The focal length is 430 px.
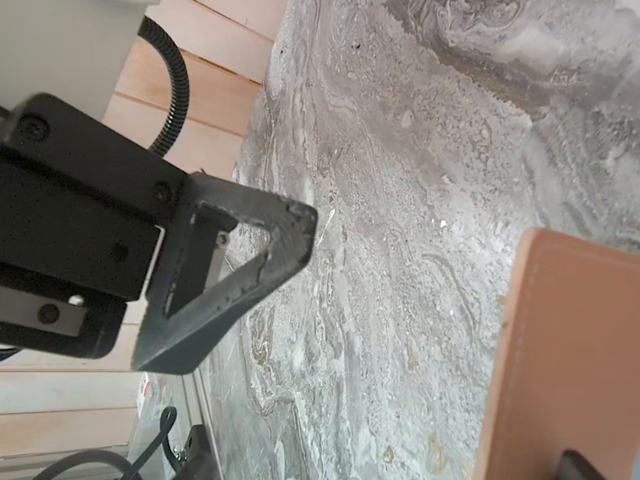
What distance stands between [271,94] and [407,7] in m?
0.202

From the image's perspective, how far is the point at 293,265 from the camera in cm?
9.7

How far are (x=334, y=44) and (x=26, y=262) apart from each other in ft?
0.891

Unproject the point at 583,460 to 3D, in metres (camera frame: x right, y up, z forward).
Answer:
(0.054, -0.042, 0.080)

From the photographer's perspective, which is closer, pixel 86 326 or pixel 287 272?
pixel 287 272

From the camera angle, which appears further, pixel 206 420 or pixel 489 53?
pixel 206 420

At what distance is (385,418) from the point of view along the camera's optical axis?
8.72 inches

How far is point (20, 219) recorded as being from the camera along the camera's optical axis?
127 mm

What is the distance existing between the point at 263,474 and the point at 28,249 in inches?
10.09

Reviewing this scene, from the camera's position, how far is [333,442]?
25.8cm

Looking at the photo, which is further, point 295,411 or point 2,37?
point 295,411

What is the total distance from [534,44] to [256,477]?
32.6 cm

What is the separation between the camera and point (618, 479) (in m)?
0.093

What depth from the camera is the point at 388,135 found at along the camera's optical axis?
0.257 meters

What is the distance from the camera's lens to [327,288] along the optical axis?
0.290m

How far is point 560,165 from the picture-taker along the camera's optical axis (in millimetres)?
156

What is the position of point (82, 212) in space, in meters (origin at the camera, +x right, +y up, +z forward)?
(-0.067, 0.008, 0.137)
